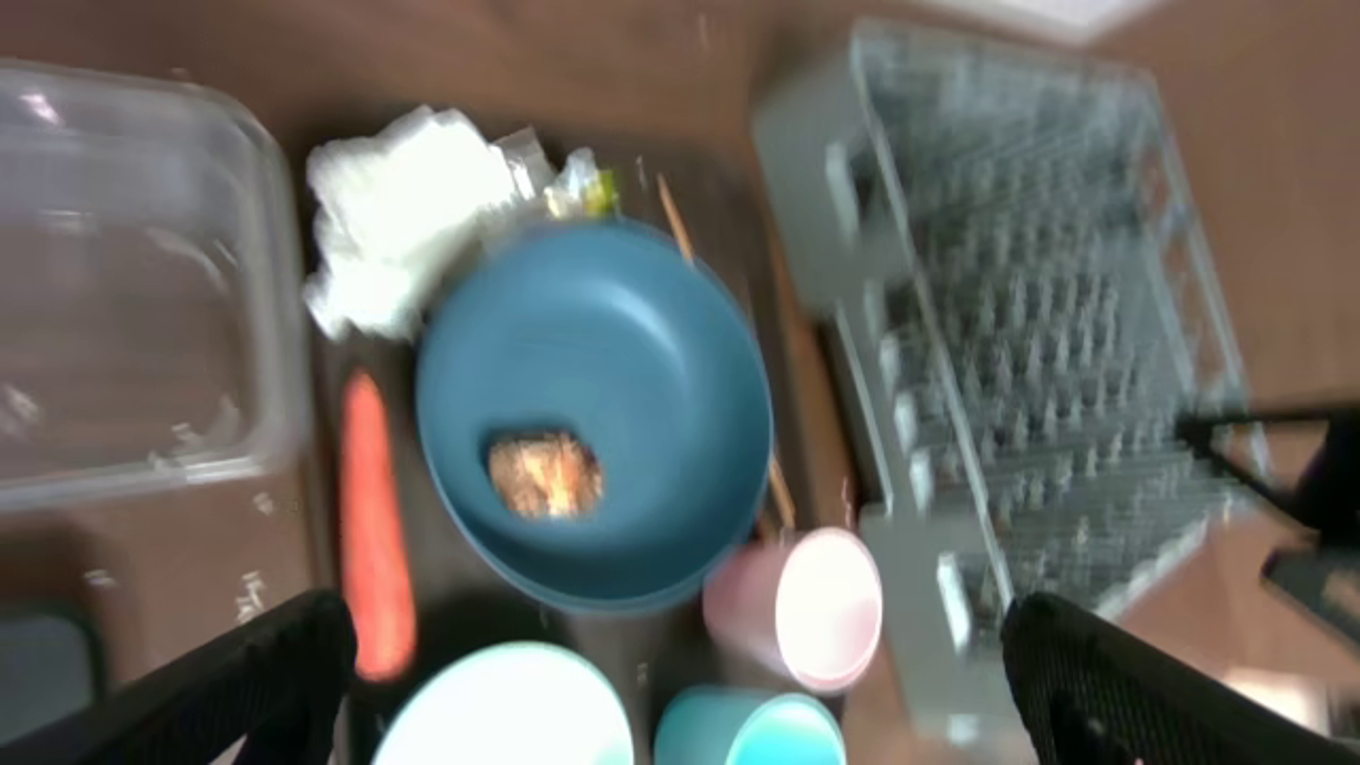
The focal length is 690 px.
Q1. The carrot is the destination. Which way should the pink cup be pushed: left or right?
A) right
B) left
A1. B

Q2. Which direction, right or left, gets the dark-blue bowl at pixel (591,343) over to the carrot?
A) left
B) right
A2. A

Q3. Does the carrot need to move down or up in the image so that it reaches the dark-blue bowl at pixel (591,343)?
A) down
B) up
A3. B

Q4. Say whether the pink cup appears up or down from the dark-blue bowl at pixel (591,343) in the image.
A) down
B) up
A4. A

